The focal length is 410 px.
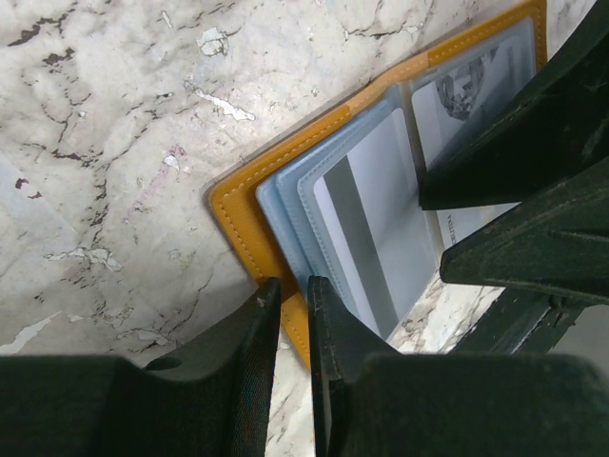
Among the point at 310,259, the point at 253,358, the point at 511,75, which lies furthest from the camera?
the point at 511,75

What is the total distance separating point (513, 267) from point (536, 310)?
0.705ft

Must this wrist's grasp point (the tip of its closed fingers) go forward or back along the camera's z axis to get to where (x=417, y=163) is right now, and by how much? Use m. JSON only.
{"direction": "forward", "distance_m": 0.024}

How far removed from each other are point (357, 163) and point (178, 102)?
6.5cm

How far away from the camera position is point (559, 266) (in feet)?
0.427

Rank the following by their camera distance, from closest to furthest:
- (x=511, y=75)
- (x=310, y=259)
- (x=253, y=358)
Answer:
(x=253, y=358) → (x=310, y=259) → (x=511, y=75)

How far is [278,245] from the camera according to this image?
0.478ft

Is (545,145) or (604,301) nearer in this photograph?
(604,301)

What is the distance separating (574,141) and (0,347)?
19.9 cm

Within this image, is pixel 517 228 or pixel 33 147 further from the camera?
pixel 517 228

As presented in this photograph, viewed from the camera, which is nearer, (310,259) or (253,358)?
(253,358)

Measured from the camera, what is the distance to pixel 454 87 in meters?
0.172

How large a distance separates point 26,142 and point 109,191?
0.072ft

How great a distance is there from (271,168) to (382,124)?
0.157 feet

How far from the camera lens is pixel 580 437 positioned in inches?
1.16

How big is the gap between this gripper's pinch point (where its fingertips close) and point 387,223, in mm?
48

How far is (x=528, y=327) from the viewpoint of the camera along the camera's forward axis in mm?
309

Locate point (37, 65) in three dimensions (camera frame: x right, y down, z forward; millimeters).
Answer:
(-61, -37, 95)

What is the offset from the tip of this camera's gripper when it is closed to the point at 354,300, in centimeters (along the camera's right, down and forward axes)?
(2.4, 0.8, 1.6)

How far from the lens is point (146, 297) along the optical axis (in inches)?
5.00

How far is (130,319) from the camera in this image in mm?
126

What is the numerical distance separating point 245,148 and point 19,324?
0.259ft

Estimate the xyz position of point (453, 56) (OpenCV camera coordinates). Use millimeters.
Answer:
(62, -71, 169)

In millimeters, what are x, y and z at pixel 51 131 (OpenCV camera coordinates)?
(-61, -23, 100)

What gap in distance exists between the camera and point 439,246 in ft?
0.652

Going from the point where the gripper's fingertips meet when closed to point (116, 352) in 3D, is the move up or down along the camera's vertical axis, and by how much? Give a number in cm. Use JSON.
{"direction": "down", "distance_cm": 1.8}

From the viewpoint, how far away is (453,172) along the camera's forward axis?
166 mm
